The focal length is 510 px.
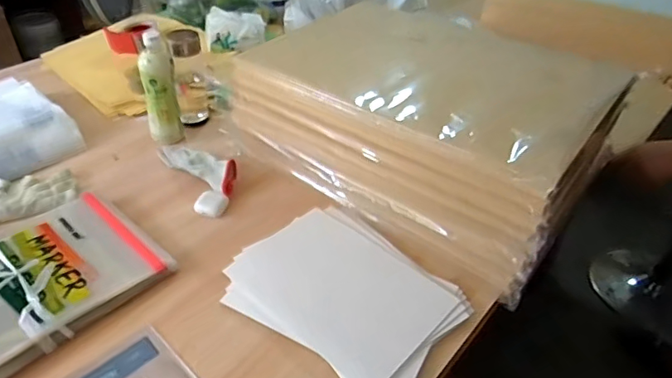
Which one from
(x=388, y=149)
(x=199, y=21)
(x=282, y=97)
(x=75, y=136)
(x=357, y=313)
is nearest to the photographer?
(x=357, y=313)

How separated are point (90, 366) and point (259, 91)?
46.4cm

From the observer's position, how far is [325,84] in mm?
1256

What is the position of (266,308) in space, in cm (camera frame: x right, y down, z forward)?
(-9.3, 15.6, 67.1)

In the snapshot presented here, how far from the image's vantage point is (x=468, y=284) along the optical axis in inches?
30.15

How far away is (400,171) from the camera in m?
0.725

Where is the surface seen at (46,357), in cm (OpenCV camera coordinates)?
(-35.1, 20.3, 60.5)

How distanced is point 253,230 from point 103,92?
562 millimetres

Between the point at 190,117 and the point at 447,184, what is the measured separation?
59.5cm

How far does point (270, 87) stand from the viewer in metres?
0.811

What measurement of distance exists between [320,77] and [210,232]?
593 millimetres

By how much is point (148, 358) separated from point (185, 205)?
276mm

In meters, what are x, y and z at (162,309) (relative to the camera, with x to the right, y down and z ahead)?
(-0.236, 0.162, 0.684)

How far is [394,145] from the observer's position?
71.9 centimetres

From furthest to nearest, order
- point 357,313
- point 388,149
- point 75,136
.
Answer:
point 75,136 > point 388,149 > point 357,313

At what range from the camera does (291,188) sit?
854mm

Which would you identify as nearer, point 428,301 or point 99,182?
point 428,301

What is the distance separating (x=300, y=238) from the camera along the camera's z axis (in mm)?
747

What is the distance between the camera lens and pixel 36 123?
895 mm

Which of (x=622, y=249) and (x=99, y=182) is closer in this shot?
(x=99, y=182)

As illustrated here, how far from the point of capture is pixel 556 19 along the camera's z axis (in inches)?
52.95

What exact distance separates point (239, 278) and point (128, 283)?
14.9cm

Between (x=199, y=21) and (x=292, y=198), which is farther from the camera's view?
(x=199, y=21)
